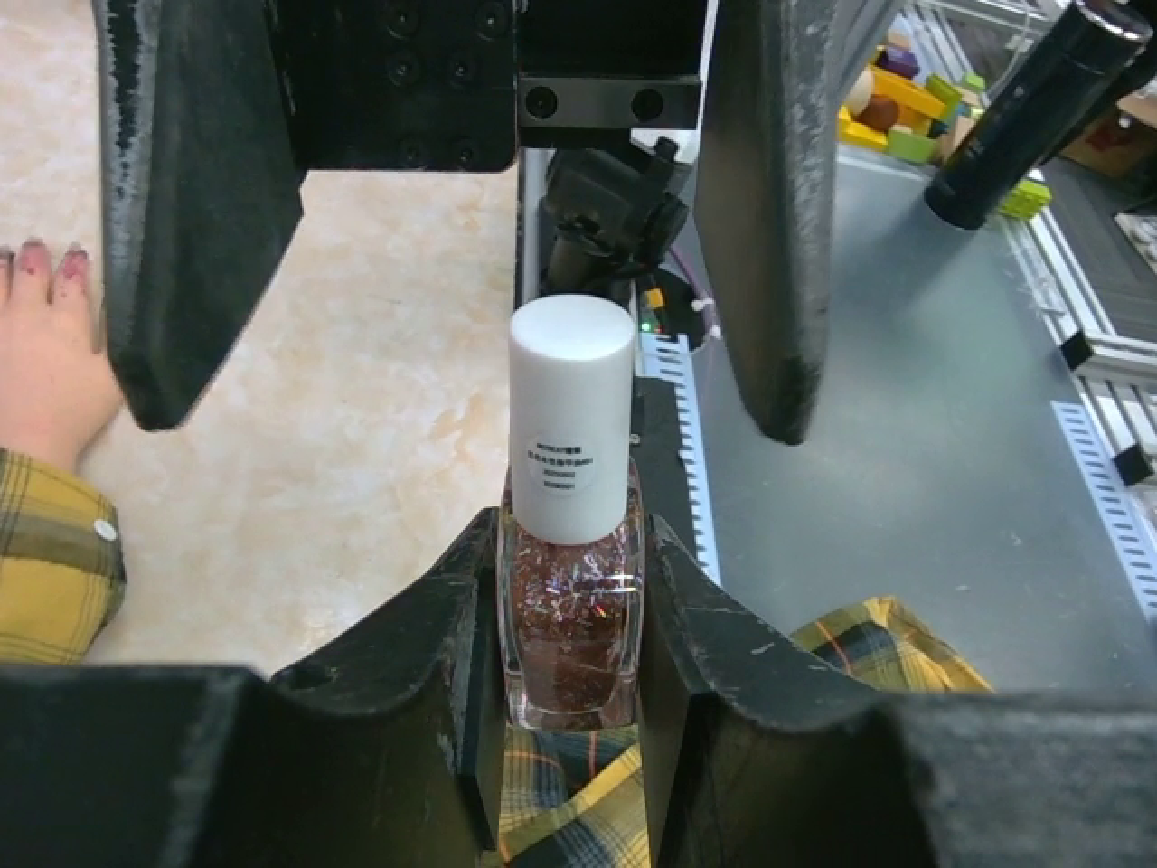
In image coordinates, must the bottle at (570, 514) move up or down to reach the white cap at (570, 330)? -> Up.
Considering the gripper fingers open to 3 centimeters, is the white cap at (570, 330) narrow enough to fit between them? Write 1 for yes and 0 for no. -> 1
